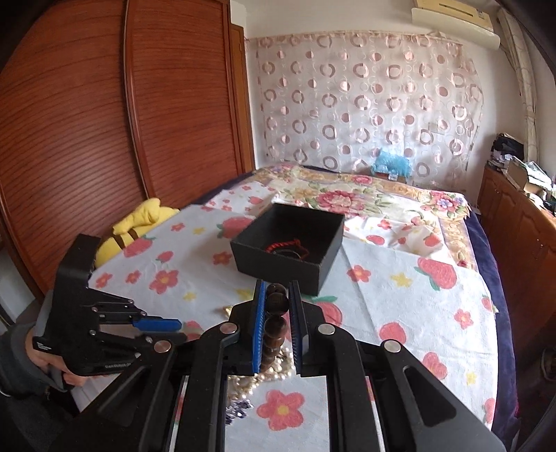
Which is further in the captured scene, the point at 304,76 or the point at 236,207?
the point at 304,76

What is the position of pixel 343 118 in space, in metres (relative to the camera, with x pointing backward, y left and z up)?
(-1.756, -0.628, 1.098)

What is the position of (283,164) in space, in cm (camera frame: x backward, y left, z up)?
(-154.3, -4.7, 51.7)

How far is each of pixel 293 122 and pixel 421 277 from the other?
212.7 cm

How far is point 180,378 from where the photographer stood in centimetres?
6.0

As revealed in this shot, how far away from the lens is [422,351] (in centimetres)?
17.3

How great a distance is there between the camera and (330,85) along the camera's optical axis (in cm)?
162.0

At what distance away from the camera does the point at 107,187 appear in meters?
0.693

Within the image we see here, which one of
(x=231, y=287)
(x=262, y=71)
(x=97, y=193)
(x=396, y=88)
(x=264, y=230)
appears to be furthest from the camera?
(x=262, y=71)

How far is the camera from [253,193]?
3.749 ft

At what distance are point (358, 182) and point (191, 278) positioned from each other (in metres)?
1.234

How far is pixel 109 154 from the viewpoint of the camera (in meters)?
0.657

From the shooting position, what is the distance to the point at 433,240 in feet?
2.014

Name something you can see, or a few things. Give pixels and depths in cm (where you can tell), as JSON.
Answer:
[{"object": "wooden wardrobe", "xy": [104, 122]}, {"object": "red cord bracelet", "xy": [283, 246]}, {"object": "yellow plush toy", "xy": [139, 226], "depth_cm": 63.4}, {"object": "dark wooden bead bracelet", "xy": [275, 322]}]

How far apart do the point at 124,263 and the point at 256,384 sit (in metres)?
0.351

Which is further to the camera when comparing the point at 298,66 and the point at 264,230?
the point at 298,66

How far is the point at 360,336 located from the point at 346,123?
2.028 meters

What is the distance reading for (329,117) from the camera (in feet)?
5.933
